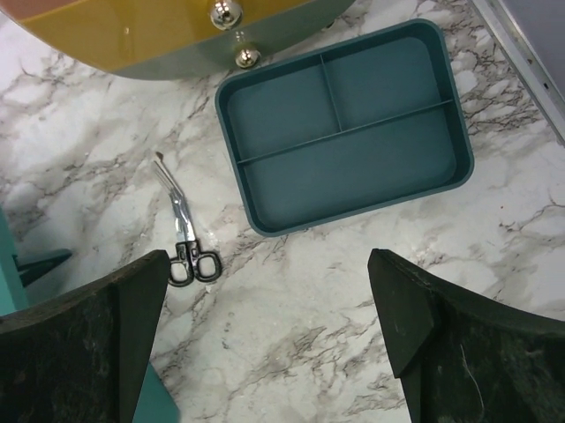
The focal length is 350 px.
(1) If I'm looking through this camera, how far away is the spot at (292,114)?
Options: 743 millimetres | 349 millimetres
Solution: 349 millimetres
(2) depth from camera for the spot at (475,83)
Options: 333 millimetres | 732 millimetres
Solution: 333 millimetres
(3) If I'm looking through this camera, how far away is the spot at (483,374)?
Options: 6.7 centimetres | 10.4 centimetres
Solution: 6.7 centimetres
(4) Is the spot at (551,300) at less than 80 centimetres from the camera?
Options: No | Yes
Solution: Yes
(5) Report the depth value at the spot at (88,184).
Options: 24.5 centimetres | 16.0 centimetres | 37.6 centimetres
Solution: 37.6 centimetres
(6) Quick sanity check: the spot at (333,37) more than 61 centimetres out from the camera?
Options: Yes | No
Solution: No
